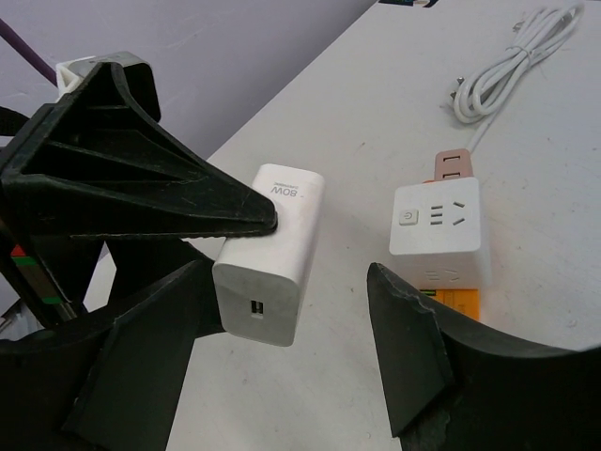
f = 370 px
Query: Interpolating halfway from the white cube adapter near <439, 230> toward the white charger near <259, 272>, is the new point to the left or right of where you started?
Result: left
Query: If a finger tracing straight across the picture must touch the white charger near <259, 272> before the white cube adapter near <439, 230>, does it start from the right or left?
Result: left
